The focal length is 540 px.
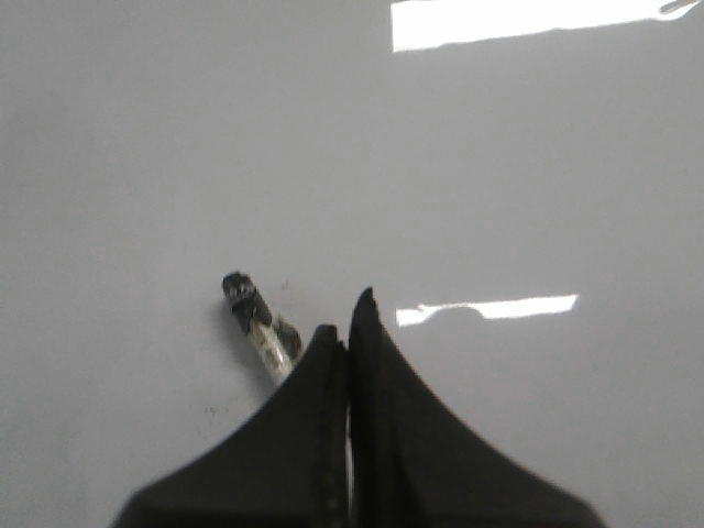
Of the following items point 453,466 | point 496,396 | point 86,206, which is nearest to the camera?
point 453,466

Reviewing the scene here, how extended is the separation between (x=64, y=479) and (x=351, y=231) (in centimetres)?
25.0

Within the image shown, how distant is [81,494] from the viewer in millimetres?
353

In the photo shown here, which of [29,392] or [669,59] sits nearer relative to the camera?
[29,392]

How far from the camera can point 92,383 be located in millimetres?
367

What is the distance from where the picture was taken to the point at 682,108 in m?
0.395

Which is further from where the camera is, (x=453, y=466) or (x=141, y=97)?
(x=141, y=97)

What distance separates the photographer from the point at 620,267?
14.79 inches

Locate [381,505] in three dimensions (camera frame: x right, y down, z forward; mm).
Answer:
(4, 36, 73)

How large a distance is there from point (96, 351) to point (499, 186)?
30.5 cm

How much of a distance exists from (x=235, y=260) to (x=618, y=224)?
0.271 metres

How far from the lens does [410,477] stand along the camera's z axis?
0.063 meters

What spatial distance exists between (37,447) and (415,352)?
25.8cm

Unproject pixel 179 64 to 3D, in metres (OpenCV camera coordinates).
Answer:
(-0.133, -0.134, 0.416)

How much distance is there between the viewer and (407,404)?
8.6 centimetres

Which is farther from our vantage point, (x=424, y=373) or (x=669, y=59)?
(x=669, y=59)

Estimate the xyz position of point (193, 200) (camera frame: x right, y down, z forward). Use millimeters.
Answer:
(-116, -28, 393)

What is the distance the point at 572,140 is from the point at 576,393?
0.178 meters

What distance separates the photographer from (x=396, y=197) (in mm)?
390

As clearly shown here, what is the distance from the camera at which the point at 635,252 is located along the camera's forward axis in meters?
0.377

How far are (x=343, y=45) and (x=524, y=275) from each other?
0.218 metres

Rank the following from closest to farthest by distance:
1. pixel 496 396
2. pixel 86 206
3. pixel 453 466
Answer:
1. pixel 453 466
2. pixel 496 396
3. pixel 86 206

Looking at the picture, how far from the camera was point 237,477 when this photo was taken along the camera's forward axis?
6.0cm
